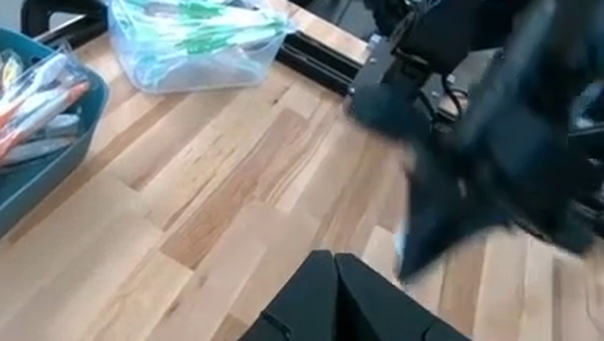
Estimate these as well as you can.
depth of the surface at (x=25, y=170)
(Unit: metres) Digits only. Answer: 0.457
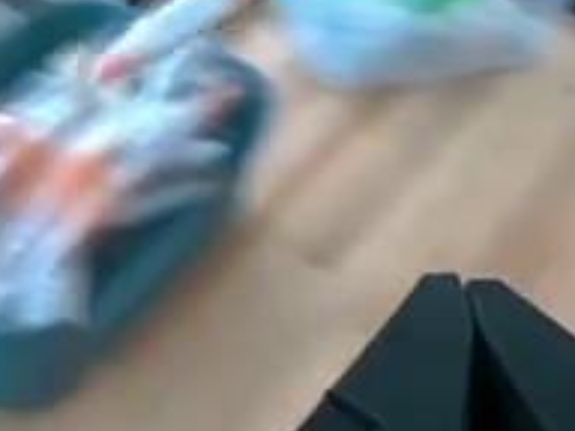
depth of the surface at (x=294, y=264)
(Unit: metres) Digits only. Answer: 0.533
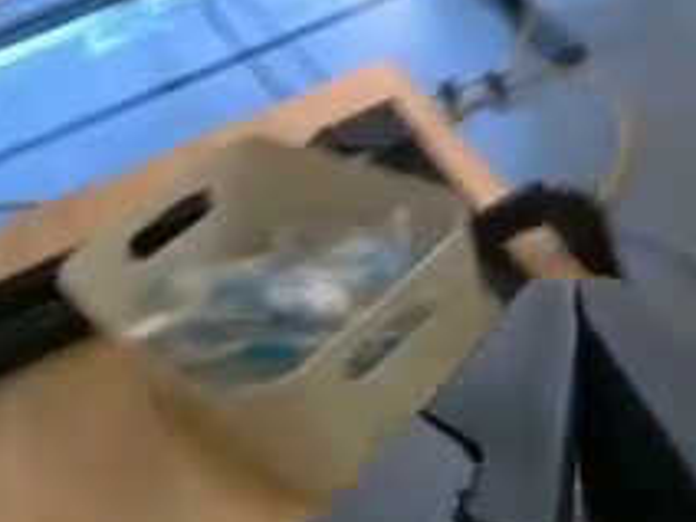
depth of the surface at (x=169, y=132)
(Unit: metres) Digits only. Answer: 2.807
